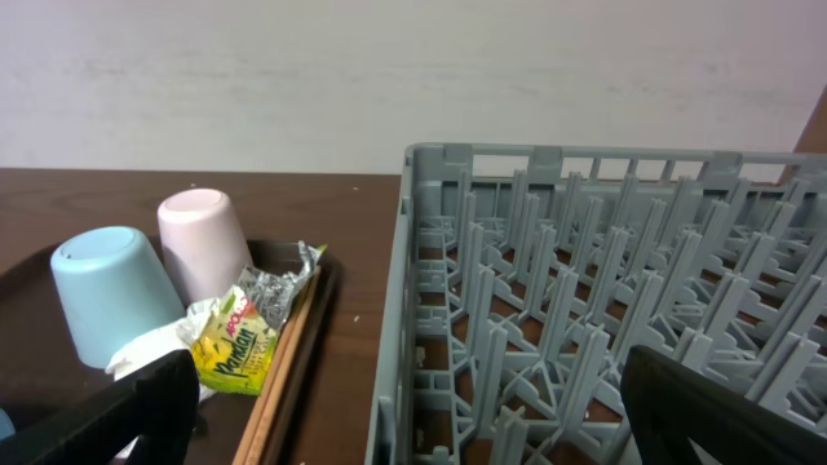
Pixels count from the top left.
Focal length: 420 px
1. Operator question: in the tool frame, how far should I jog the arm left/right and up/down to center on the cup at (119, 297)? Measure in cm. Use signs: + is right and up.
-19.5, -8.5
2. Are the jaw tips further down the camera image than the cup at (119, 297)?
yes
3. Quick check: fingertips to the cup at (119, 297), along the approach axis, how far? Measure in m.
0.160
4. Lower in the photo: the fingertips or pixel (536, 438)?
pixel (536, 438)
